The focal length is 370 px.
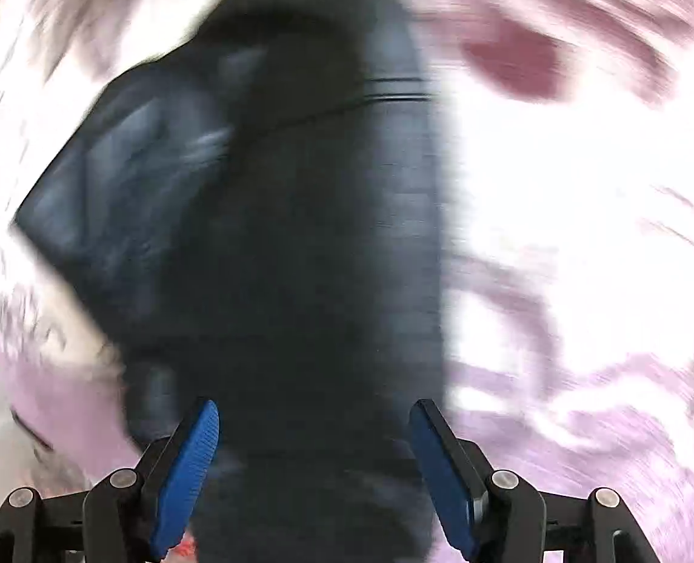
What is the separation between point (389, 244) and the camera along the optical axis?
0.663 feet

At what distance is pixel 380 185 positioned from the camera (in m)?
0.196

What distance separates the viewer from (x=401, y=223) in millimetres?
201

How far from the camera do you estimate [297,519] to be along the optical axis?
0.805 feet

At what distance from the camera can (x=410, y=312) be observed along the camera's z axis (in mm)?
213

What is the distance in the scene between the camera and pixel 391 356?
8.48 inches

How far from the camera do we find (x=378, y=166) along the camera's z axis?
0.194 m

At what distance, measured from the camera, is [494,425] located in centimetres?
24.0

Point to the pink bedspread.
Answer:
(618, 260)
